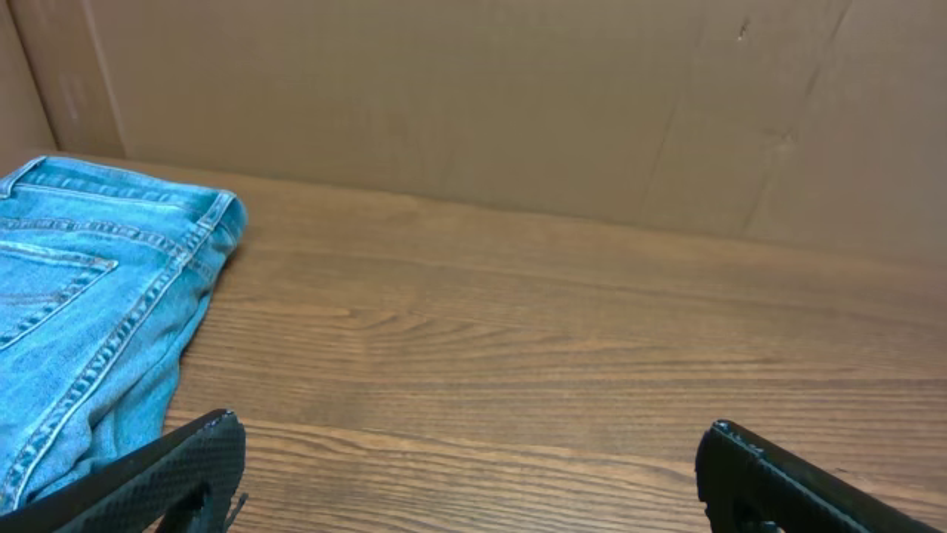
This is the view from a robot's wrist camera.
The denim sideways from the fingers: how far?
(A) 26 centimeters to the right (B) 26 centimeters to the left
(B) 26 centimeters to the left
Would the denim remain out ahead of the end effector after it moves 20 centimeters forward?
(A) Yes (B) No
(A) Yes
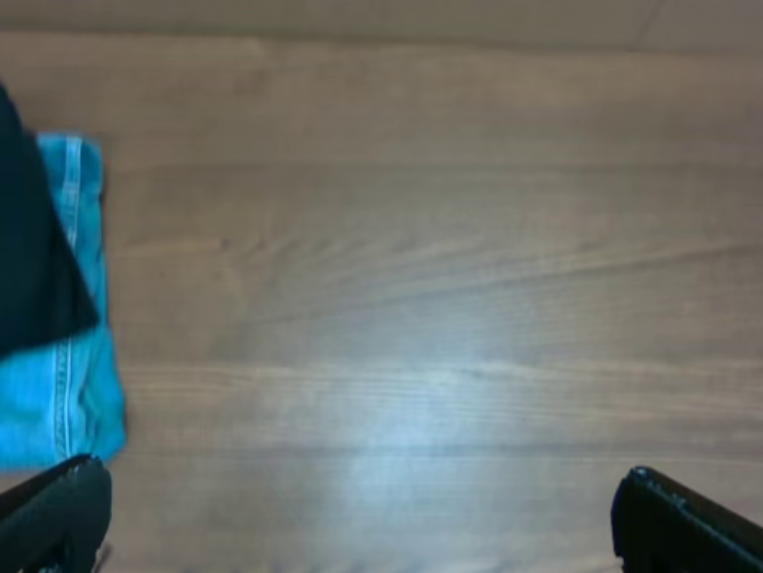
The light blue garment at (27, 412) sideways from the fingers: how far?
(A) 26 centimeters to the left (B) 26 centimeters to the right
(A) 26 centimeters to the left
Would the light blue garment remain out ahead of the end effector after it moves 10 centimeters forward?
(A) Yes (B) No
(A) Yes
